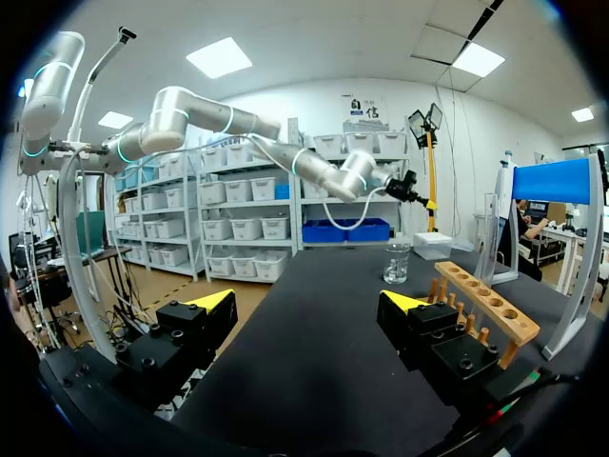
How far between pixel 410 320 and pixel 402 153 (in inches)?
81.26

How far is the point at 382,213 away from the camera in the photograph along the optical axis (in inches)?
93.06

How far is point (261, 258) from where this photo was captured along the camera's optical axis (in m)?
2.14

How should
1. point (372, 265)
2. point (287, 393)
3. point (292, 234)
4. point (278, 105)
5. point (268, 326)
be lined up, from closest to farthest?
point (287, 393)
point (268, 326)
point (372, 265)
point (292, 234)
point (278, 105)

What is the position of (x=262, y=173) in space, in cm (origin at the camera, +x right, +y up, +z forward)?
(-57.7, 60.4, 241.1)

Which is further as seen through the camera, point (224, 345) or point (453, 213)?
point (453, 213)

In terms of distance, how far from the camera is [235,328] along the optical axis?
4.410 feet

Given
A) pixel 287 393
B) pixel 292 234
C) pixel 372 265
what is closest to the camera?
pixel 287 393

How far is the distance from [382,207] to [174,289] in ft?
8.95

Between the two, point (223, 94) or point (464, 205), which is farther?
point (223, 94)

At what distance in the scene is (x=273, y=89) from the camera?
7.768ft

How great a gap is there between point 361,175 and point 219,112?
502 mm

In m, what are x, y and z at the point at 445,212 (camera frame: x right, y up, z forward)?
(1.781, 0.122, 2.167)

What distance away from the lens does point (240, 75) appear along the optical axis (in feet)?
6.62

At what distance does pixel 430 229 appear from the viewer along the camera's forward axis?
1.68 meters

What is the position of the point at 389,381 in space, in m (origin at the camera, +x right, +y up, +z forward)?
(0.093, -0.181, 0.161)

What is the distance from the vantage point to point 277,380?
17.9 cm

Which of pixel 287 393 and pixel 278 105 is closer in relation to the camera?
pixel 287 393

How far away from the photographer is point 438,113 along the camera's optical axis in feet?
4.65

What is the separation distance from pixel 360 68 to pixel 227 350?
2859 mm

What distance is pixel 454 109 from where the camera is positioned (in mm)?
1952

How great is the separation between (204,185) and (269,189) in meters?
0.77

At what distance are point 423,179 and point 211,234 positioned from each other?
2.66 m
